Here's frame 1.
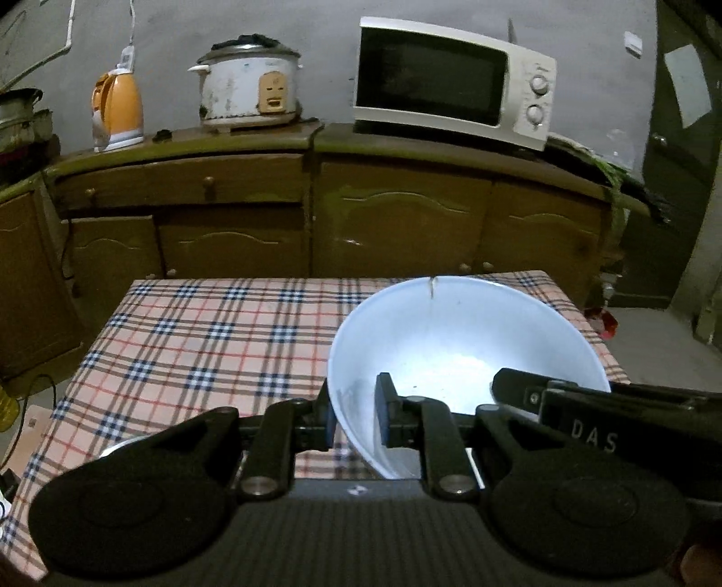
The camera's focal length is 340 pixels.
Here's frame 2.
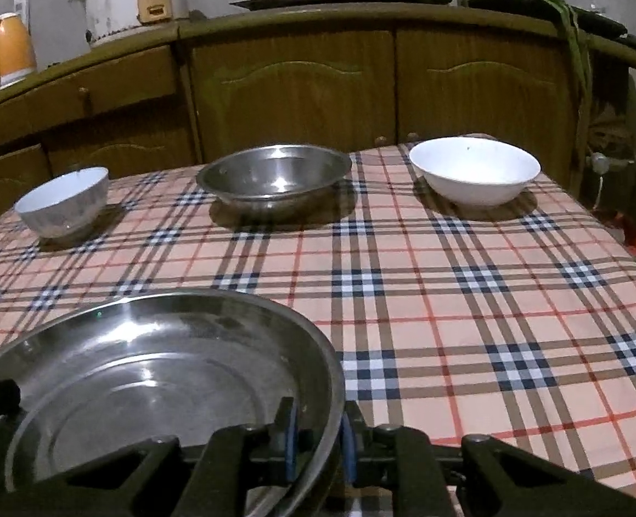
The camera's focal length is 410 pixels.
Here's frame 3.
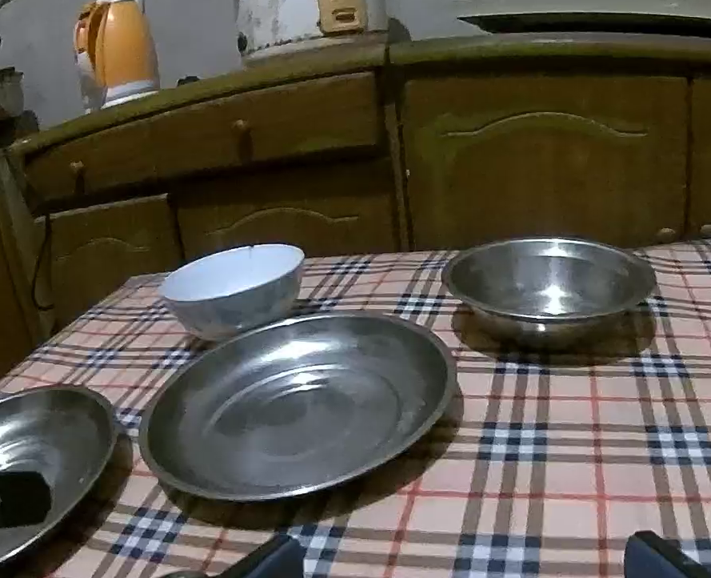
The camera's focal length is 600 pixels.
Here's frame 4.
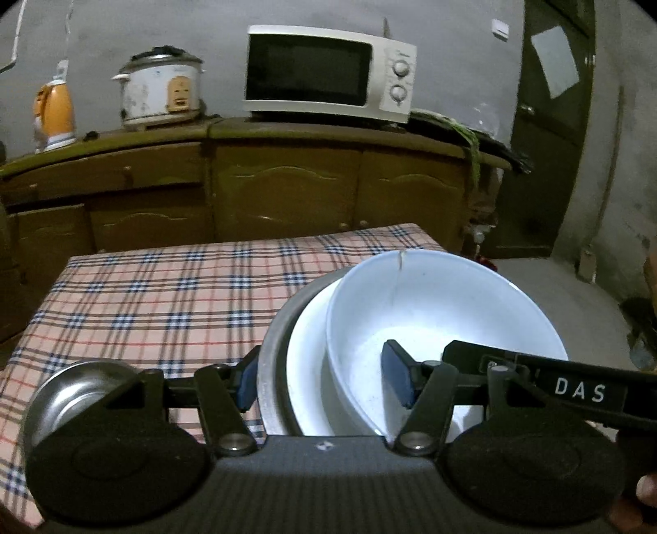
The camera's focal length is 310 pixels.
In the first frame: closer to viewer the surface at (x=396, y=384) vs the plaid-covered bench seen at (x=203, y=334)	The surface at (x=396, y=384)
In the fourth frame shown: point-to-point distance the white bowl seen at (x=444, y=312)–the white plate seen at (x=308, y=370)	9.9 centimetres
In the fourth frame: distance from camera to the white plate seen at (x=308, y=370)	11.9 centimetres
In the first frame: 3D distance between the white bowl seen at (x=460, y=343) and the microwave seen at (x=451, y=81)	65.5 centimetres
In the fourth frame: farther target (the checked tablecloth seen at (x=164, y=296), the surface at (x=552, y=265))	The surface at (x=552, y=265)
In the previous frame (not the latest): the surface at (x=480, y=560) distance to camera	24.8 centimetres
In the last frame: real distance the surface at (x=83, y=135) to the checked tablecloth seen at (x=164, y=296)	105.7 centimetres
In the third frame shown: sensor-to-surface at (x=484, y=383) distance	39.8 centimetres
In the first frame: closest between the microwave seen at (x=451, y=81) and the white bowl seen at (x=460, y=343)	The white bowl
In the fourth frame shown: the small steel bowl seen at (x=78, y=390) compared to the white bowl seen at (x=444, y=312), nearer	The white bowl
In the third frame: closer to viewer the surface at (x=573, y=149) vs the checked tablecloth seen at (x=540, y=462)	The checked tablecloth seen at (x=540, y=462)
